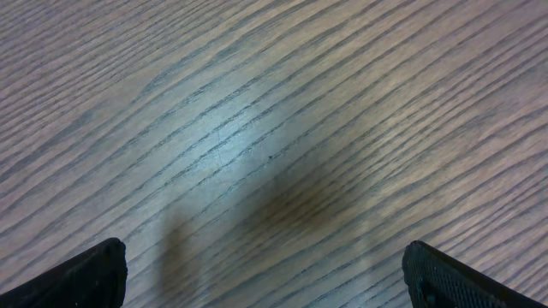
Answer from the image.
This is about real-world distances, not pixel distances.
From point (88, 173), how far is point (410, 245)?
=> The distance is about 15.6 centimeters.
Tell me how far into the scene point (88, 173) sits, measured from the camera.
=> 14.7 centimeters, roughly.
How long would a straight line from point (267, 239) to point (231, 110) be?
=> Straight line: 7.1 centimeters.
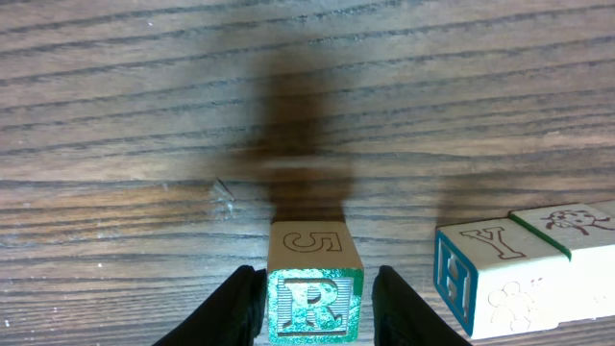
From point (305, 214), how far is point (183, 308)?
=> The distance is about 6.7 centimeters.
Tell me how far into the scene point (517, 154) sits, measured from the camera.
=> 11.9 centimeters, roughly.
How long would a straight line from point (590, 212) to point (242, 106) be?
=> Straight line: 13.8 centimeters.
